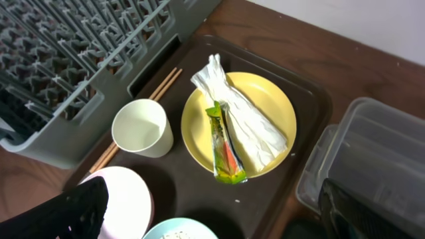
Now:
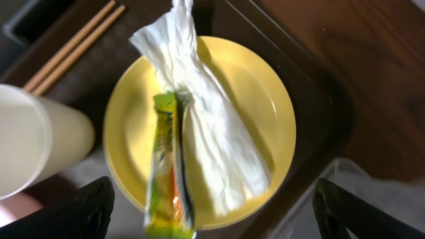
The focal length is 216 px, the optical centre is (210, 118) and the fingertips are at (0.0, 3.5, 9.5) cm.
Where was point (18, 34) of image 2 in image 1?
[130, 91]
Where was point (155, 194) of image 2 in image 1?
[217, 157]
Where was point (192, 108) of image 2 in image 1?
[229, 111]
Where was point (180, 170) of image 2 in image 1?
[230, 143]
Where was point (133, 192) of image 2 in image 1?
[202, 163]
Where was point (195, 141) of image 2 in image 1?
[234, 129]
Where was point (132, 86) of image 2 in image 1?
[192, 106]
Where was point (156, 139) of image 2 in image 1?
[212, 129]
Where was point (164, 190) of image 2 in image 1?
[221, 155]
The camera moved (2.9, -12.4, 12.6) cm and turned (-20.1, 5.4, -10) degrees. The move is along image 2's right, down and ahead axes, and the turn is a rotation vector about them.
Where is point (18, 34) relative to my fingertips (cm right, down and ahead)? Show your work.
Match in image 1: (130, 91)
Lens distortion: small
Without the rotation = (130, 91) rotated by (20.1, -5.4, 10) degrees = (108, -15)
Disparity in x = 108 - 18 = 90 px
Pixels from centre = 108 - 210 = -102 px
Depth = (focal length × move right - pixels from centre × move ahead) / disparity = (216 × 2.9 - (-102) × 12.6) / 90 = (626.4 - (-1285.2)) / 90 = 1911.6 / 90 = 21.2 cm
Right of the camera ≈ -19.1 cm
Down from the camera ≈ -8.3 cm
Offset = (right, down, depth) - fingertips = (-19.1, -8.3, 21.2) - (0.0, 3.5, 9.5) = (-19.1, -11.8, 11.7) cm
Would the fingertips close on that exact spot? no
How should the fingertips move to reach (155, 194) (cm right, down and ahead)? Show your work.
Match in image 1: (217, 157)
Lens distortion: small
Without the rotation = (217, 157) rotated by (20.1, -5.4, 10) degrees = (196, 80)
Disparity in y = 80 - 194 = -114 px
Pixels from centre = 80 - 118 = -38 px
Depth = (focal length × move down - pixels from centre × move ahead) / disparity = (216 × (-12.4) - (-38) × 12.6) / (-114) = (-2678.4 - (-478.8)) / (-114) = -2199.6 / (-114) = 19.3 cm
Right of the camera = (x - centre x) × depth / focal length = (155 - 210) × 19.3 / 216 = -4.9 cm
Down from the camera = (y - centre y) × depth / focal length = (194 - 118) × 19.3 / 216 = 6.8 cm
Offset = (right, down, depth) - fingertips = (-4.9, 6.8, 19.3) - (0.0, 3.5, 9.5) = (-4.9, 3.3, 9.8) cm
Would the fingertips close on that exact spot? no
